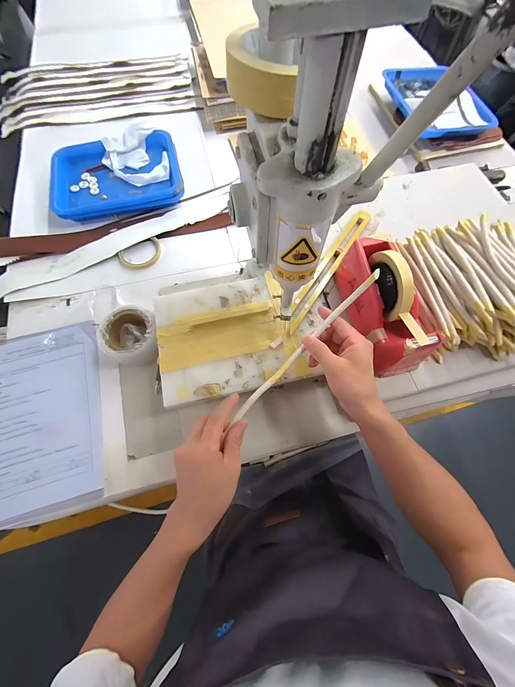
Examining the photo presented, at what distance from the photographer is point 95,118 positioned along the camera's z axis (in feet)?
2.34

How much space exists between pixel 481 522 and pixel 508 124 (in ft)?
6.19

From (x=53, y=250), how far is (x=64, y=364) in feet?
0.83

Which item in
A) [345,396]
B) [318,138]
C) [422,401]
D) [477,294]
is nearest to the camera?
[318,138]

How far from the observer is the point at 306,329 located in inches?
18.29

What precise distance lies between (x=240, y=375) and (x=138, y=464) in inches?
8.55

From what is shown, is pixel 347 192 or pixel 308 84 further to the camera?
pixel 347 192

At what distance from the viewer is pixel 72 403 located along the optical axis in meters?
0.47

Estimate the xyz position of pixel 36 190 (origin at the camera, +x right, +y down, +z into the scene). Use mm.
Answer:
(-507, -350, 632)

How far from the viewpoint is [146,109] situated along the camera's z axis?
70.6 centimetres

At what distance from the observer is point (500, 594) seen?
27.1 centimetres

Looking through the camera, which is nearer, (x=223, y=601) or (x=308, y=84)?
(x=308, y=84)

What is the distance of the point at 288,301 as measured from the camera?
0.41 meters

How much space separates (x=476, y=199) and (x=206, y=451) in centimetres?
70.9

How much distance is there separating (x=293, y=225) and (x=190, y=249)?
403 mm

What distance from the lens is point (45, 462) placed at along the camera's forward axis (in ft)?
1.44

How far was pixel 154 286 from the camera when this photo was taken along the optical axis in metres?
0.56

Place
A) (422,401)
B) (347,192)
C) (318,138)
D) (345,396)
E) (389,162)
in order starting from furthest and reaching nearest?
(422,401)
(345,396)
(347,192)
(389,162)
(318,138)

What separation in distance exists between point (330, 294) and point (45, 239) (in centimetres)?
60.2

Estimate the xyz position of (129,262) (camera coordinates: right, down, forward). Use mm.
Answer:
(-269, -171, 581)

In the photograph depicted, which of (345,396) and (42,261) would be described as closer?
(345,396)

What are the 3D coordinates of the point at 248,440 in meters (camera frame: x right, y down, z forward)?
(-0.014, 0.155, 0.440)

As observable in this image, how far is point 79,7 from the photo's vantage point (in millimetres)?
956
